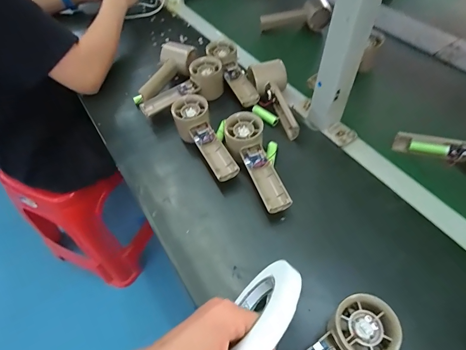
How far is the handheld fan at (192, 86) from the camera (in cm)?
54.3
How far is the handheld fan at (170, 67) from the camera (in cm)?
57.6
